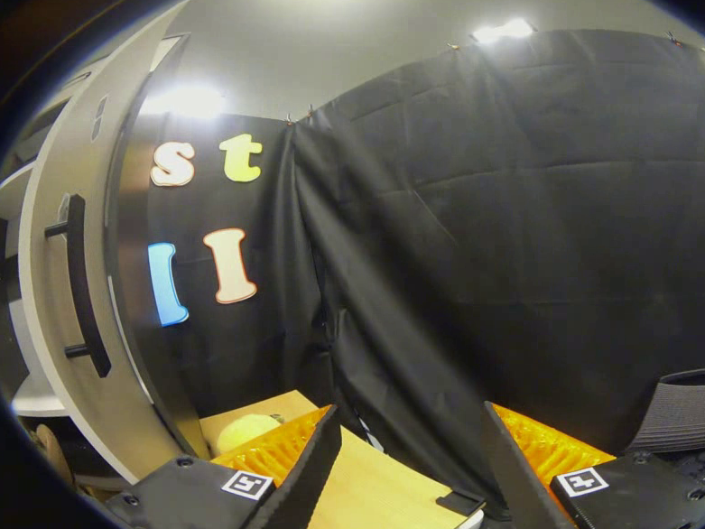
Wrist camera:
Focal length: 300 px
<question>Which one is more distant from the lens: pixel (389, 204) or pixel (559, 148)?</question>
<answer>pixel (389, 204)</answer>
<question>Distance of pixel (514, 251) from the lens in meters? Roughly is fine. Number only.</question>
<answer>0.61</answer>
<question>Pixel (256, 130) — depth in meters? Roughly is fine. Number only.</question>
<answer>1.18</answer>
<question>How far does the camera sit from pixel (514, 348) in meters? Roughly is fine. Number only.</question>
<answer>0.61</answer>
